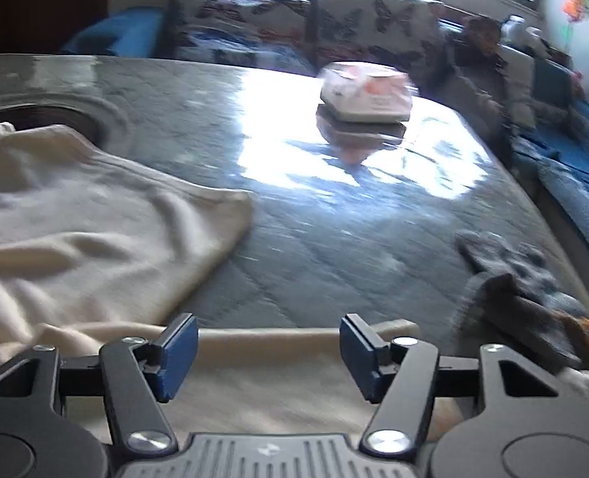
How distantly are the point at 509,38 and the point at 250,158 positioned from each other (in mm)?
2161

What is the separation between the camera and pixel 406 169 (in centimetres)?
43.1

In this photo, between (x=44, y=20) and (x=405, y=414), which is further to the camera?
(x=44, y=20)

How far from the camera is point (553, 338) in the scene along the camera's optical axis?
22.0cm

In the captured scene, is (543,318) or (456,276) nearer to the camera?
(543,318)

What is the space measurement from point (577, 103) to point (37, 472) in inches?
104.40

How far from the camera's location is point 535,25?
92.25 inches

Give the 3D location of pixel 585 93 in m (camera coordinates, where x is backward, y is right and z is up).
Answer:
(-1.925, 1.815, 0.864)

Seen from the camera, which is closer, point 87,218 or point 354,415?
point 354,415

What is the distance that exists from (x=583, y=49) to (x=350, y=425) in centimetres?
280.2

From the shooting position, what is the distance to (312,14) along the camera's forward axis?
5.431ft

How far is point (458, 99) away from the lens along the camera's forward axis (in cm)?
158.9

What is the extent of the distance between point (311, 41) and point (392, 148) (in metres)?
1.47

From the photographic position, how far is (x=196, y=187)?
331 mm

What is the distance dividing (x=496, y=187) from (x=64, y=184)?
0.46 metres

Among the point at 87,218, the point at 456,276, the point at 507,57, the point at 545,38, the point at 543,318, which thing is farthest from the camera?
the point at 545,38

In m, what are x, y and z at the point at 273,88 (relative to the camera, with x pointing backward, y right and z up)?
(-0.558, -0.029, 0.215)

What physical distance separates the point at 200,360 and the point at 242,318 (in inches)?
1.56

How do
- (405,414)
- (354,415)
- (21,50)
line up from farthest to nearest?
(21,50)
(354,415)
(405,414)

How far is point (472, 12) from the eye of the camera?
7.614 ft

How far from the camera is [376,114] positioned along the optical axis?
1.659 ft

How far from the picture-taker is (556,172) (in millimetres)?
1408

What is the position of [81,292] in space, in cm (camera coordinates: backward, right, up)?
(-22.1, -12.8, -3.3)
